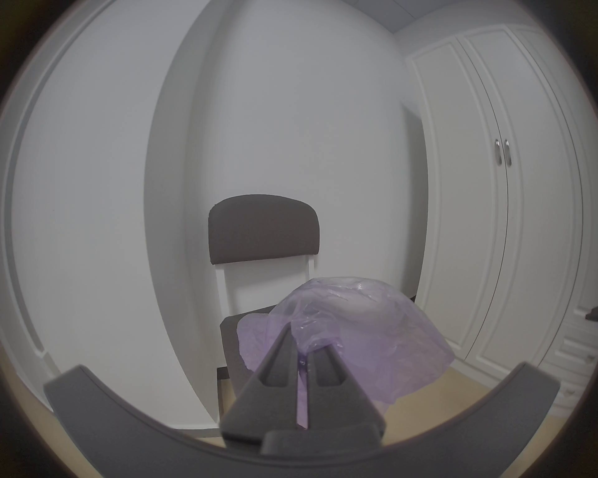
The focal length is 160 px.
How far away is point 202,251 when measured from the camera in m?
0.495

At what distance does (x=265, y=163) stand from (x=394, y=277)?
1.019 m

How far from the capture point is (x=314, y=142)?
0.606 metres

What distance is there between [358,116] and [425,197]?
2.735 ft

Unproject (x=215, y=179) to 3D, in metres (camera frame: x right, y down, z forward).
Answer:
(-0.275, -0.204, 0.481)

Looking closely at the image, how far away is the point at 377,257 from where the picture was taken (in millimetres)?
855

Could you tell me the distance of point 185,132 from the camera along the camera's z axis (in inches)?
15.42

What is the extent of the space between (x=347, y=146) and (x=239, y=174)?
1.671ft

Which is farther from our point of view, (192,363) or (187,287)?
(187,287)

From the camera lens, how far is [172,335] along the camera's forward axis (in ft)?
0.832

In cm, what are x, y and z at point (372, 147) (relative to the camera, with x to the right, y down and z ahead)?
(39.3, -49.7, 73.9)

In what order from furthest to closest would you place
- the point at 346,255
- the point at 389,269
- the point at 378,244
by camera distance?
the point at 389,269, the point at 378,244, the point at 346,255

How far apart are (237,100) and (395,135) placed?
922 millimetres

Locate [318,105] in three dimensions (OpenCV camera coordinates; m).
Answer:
(0.088, -0.598, 0.586)

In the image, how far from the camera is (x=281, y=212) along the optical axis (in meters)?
0.522

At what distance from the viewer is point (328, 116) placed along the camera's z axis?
61.3 cm

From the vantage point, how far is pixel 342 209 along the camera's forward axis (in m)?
0.704

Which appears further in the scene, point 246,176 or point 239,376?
point 246,176

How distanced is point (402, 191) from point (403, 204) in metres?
0.085

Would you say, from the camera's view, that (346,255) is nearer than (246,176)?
No

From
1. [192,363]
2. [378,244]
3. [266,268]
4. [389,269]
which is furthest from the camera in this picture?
[389,269]

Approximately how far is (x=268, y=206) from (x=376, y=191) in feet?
1.969

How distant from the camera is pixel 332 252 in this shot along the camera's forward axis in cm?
71.3
